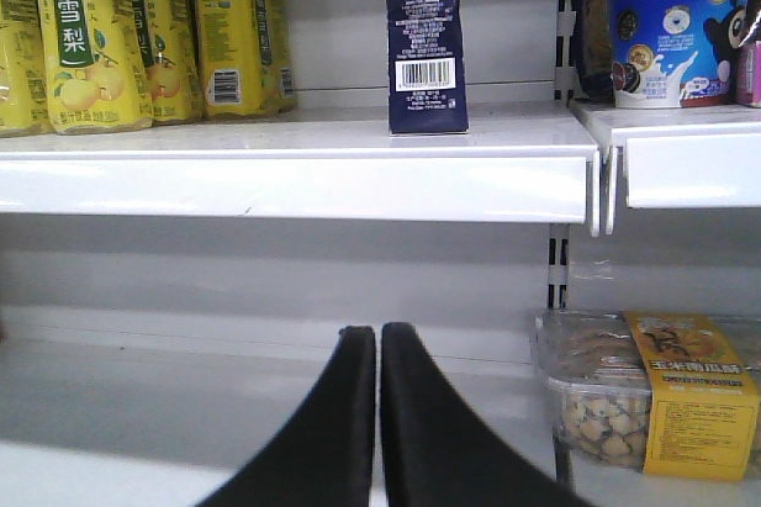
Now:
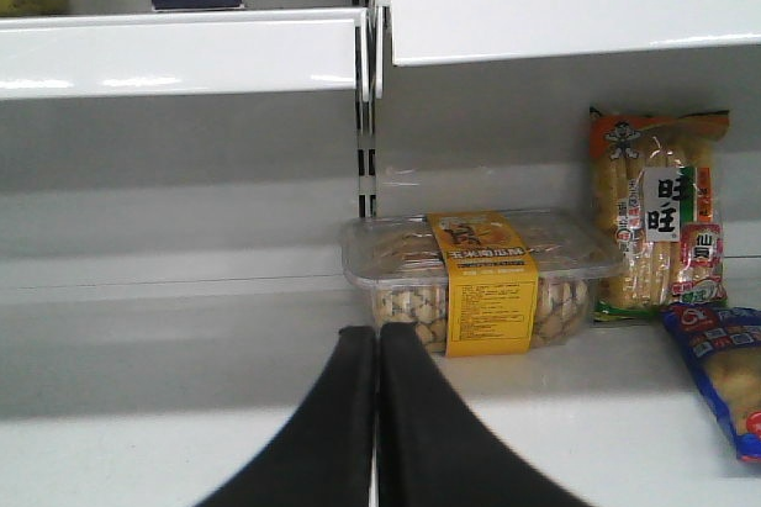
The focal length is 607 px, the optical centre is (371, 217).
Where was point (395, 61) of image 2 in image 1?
[629, 203]
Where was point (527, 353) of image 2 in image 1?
[740, 483]
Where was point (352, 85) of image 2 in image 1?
[580, 221]
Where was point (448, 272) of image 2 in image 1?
[651, 383]
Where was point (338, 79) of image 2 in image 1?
[567, 215]
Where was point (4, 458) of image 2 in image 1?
out of view
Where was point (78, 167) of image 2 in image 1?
[289, 239]
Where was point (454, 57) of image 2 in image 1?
[694, 201]
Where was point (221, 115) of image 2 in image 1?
hidden
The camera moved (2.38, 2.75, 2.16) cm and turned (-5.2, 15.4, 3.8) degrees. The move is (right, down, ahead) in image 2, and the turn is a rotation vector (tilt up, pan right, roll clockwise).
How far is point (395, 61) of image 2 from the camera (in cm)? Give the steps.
Same point in image 1: (629, 203)
Lens distortion: small
Corrected for the turn = (629, 203) rotated by (5.2, -15.4, -3.8) degrees = (450, 140)
Disparity in y = 140 − 61 = 79 px
Pixels from centre = 140 − 217 = -77 px
Depth = (focal length × move down − pixels from centre × move ahead) ÷ disparity = (607 × 2.75 − (-77) × 2.16) ÷ 79 = (1669.25 − (-166.32)) ÷ 79 = 1835.57 ÷ 79 = 23.2 cm
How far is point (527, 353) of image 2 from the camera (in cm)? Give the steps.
Same point in image 1: (740, 483)
Lens distortion: small
Corrected for the turn = (740, 483) rotated by (5.2, -15.4, -3.8) degrees = (549, 378)
Disparity in y = 378 − 353 = 25 px
Pixels from centre = 378 − 217 = 161 px
Depth = (focal length × move down − pixels from centre × move ahead) ÷ disparity = (607 × 2.75 − 161 × 2.16) ÷ 25 = (1669.25 − 347.76) ÷ 25 = 1321.49 ÷ 25 = 52.9 cm
